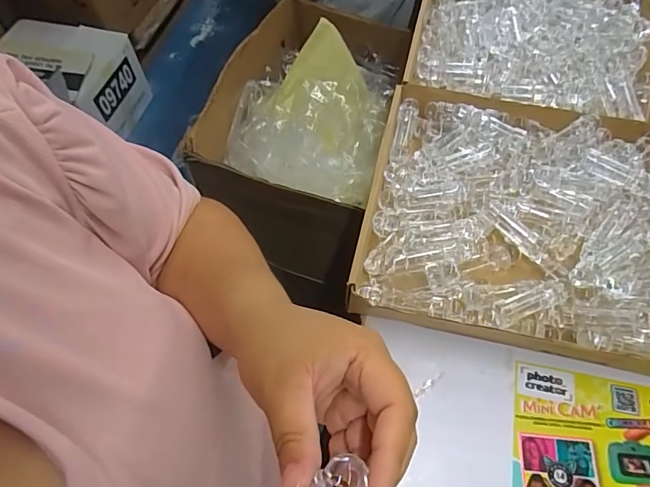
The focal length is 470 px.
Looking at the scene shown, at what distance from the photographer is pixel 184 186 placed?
39.2cm

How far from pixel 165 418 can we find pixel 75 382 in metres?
0.057

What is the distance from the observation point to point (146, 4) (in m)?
1.730

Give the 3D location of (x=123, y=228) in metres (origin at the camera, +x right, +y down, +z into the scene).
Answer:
(-0.121, -0.009, 0.284)

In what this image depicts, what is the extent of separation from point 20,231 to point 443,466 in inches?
13.55

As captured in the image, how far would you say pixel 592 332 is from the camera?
0.402 meters

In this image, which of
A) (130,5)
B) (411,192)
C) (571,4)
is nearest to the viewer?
(411,192)

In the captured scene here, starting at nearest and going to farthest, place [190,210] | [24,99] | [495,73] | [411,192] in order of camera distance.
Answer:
[24,99] < [190,210] < [411,192] < [495,73]

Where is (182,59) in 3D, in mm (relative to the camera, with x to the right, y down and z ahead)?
(-551, -719, 1830)

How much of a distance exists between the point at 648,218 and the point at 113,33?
1.589 metres

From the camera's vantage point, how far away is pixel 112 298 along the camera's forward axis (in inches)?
10.62

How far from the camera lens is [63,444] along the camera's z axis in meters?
0.229

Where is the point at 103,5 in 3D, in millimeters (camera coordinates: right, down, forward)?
(-719, -778, 1541)

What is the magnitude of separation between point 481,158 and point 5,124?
15.98 inches

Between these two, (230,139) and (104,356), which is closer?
(104,356)

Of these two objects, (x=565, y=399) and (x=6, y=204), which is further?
(x=565, y=399)

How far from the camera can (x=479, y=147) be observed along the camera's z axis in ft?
1.569

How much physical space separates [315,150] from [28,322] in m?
0.638

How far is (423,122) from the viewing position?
53.3cm

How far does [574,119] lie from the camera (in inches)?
19.65

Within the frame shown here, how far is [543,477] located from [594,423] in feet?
0.220

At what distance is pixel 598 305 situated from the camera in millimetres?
408
